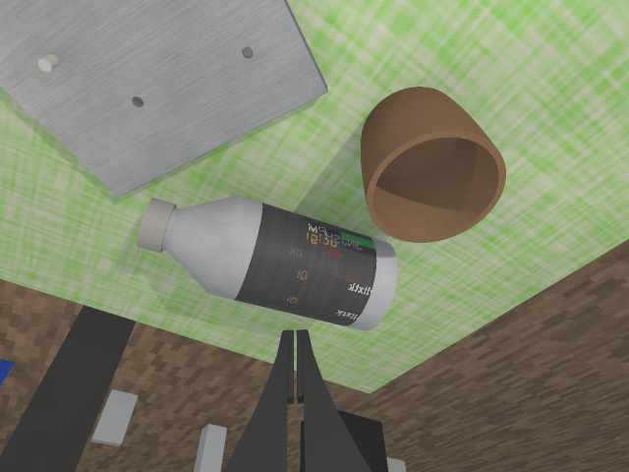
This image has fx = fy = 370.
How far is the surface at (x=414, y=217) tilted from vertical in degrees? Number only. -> 1
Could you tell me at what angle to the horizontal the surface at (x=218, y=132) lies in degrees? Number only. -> 0
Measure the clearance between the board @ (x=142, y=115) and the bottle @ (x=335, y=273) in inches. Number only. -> 0.5
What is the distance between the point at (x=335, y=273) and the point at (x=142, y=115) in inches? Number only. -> 5.3
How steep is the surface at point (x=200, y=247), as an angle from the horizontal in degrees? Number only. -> 44
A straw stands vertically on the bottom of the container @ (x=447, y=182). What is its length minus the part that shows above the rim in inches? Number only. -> 2.1
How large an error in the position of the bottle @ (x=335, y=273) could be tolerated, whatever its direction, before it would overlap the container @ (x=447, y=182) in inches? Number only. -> 1.2
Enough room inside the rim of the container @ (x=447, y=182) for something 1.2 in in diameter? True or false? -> true
